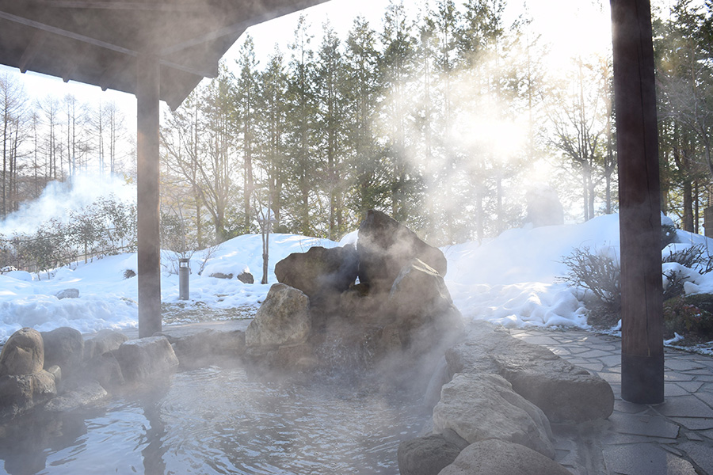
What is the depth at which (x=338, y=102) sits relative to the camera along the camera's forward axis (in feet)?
58.5

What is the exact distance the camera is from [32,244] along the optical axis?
13.3m

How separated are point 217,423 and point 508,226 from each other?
19.9 m

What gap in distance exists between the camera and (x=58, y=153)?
2531 centimetres

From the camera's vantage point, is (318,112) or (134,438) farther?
(318,112)

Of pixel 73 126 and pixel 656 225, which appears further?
pixel 73 126

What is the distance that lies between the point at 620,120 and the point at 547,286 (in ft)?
16.9

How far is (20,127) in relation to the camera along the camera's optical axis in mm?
21047

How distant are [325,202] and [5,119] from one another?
659 inches

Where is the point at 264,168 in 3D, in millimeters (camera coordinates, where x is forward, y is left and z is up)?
(18016, 4109, 3113)

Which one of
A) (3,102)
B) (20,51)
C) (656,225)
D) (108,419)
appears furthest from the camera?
(3,102)

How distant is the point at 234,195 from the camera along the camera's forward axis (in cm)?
2077

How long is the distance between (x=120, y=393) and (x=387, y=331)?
264 centimetres

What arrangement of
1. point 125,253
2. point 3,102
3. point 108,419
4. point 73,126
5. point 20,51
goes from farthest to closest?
point 73,126 > point 3,102 > point 125,253 > point 20,51 > point 108,419

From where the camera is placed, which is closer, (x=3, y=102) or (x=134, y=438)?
(x=134, y=438)

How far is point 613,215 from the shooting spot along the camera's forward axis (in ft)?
33.7

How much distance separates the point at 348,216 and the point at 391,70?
6.75 metres

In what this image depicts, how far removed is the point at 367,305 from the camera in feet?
15.9

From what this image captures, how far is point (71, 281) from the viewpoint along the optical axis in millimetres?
11703

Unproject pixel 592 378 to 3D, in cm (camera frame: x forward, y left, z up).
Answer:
(248, -146, -87)

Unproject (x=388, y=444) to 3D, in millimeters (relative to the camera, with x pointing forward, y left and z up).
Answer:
(2688, -215, -1388)

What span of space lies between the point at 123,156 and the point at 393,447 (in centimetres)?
3027

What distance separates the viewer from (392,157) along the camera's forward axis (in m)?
16.0
